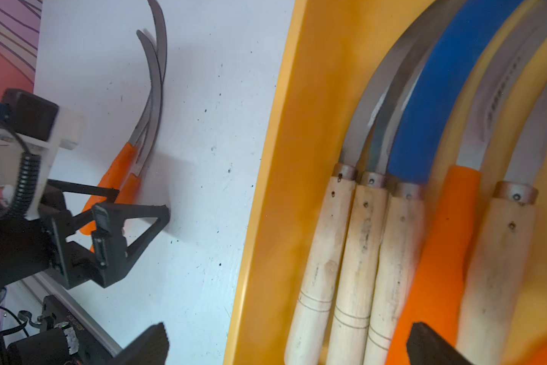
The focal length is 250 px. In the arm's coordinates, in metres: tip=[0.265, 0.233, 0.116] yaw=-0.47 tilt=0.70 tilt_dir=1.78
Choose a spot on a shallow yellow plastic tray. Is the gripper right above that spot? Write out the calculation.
Shallow yellow plastic tray: pixel (346, 49)
Spot straight below the gripper: (349, 285)
Gap right in the image ≈ 0.000 m
Gap up in the image ≈ 0.146 m
Image right, in the arm's axes = (cos(yaw), sin(yaw)) = (cos(-0.47), sin(-0.47)) = (0.892, -0.453)
Image up, in the arm's axes = (-sin(yaw), cos(yaw)) = (0.453, 0.892)
Move = gap right * image right + gap up * image up = 0.000 * (0.892, -0.453) + 0.146 * (0.453, 0.892) = (0.066, 0.130) m
Target = tip + move = (0.265, 0.233) + (0.066, 0.130) = (0.331, 0.363) m
Distance to move = sqrt(0.066^2 + 0.130^2) = 0.146 m
Lined up (within 0.02 m)? 0.146 >= 0.02, so no
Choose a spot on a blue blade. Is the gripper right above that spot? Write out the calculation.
Blue blade: pixel (485, 11)
Spot straight below the gripper: (349, 285)
Gap right in the image ≈ 0.077 m
Gap up in the image ≈ 0.150 m
Image right, in the arm's axes = (cos(yaw), sin(yaw)) = (cos(-0.47), sin(-0.47)) = (0.892, -0.453)
Image up, in the arm's axes = (-sin(yaw), cos(yaw)) = (0.453, 0.892)
Move = gap right * image right + gap up * image up = 0.077 * (0.892, -0.453) + 0.150 * (0.453, 0.892) = (0.137, 0.099) m
Target = tip + move = (0.265, 0.233) + (0.137, 0.099) = (0.402, 0.332) m
Distance to move = sqrt(0.137^2 + 0.099^2) = 0.169 m
Lined up (within 0.02 m)? 0.169 >= 0.02, so no
